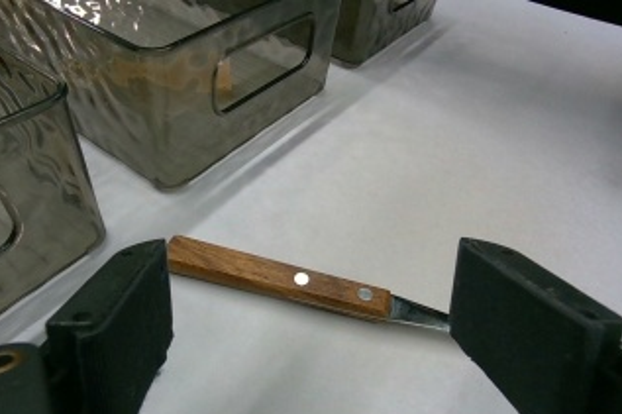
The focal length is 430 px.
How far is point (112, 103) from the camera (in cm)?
19.8
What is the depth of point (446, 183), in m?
0.25
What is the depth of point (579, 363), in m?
0.07
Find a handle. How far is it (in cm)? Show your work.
Location: (201, 259)
Edges: (274, 295), (282, 263)
Apparent span = √((282 - 274)² + (295 - 263)²) = 33 px
Actual span ≈ 1.4 cm
Depth = focal length × actual span / apparent span = 430 × 1.4 / 33 = 18.2 cm
